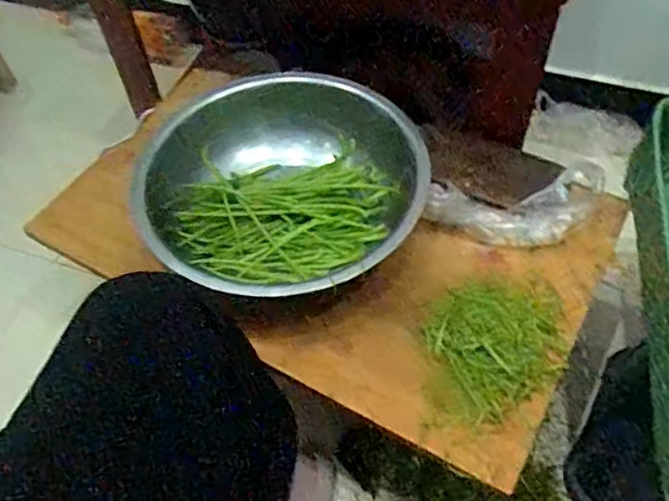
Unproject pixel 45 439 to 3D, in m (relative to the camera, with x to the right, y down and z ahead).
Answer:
(-0.248, 0.162, 0.544)

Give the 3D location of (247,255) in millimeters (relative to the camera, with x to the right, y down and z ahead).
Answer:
(-103, 5, 751)

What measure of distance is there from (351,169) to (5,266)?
2.229 ft

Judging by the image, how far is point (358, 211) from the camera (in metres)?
0.763

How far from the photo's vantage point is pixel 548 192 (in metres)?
0.726

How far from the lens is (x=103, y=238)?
808mm

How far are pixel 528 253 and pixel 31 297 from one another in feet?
2.718

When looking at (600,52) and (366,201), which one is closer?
(366,201)

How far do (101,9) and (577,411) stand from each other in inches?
42.96

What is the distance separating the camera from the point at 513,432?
24.53 inches

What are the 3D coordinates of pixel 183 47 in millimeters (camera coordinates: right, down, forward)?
(-310, -416, 1296)

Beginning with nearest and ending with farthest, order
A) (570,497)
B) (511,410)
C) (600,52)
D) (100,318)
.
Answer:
(100,318) → (511,410) → (570,497) → (600,52)

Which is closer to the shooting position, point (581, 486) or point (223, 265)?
point (223, 265)

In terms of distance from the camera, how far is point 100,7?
1201mm

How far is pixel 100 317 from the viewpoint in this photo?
0.561m

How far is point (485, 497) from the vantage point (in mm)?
822

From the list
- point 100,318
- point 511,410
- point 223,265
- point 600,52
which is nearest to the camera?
point 100,318

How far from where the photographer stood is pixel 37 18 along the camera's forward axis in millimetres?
1259

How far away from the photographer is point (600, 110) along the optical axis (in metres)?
1.168

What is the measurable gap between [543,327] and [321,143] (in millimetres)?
355

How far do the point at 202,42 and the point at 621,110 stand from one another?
0.832m

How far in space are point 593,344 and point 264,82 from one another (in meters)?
0.601
